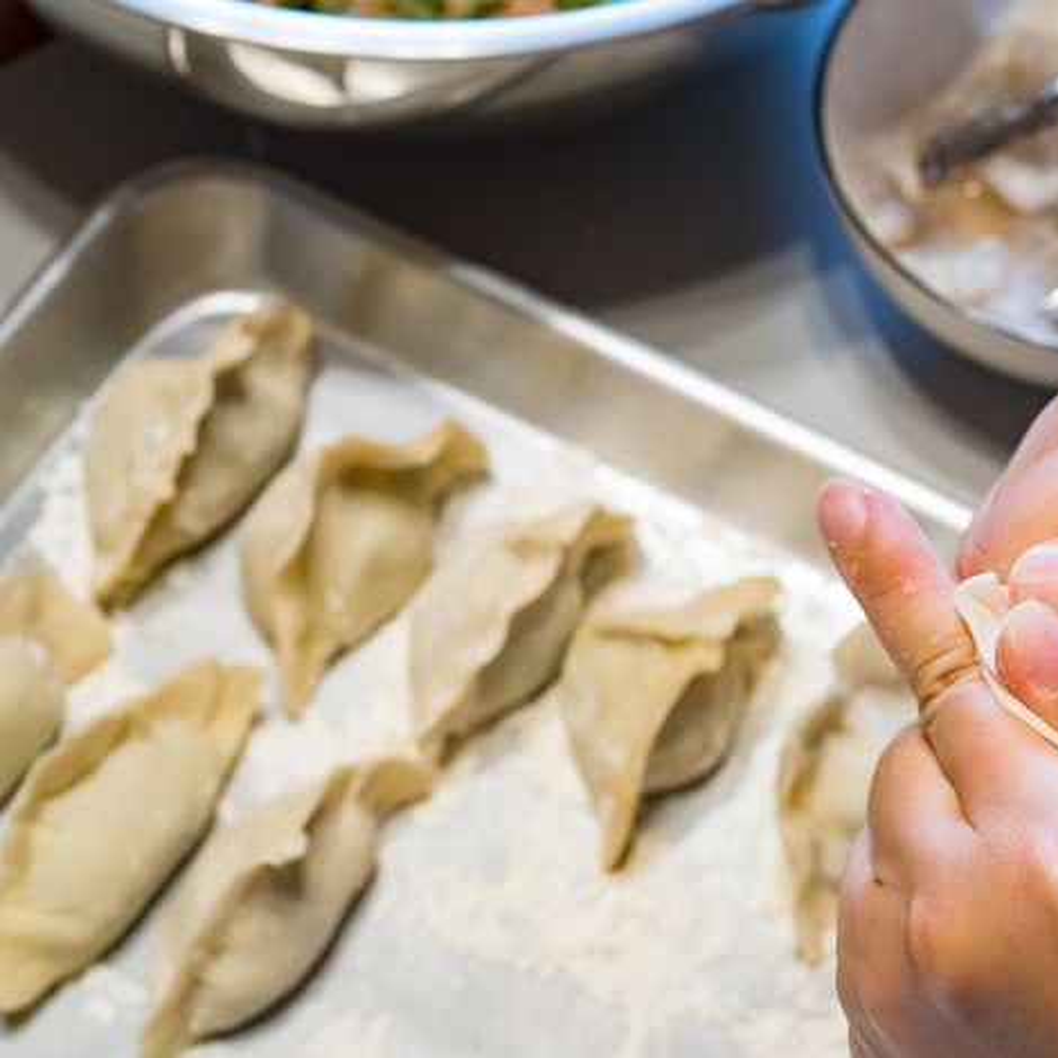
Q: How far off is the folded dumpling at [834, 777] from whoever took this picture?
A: That's 53.1cm.
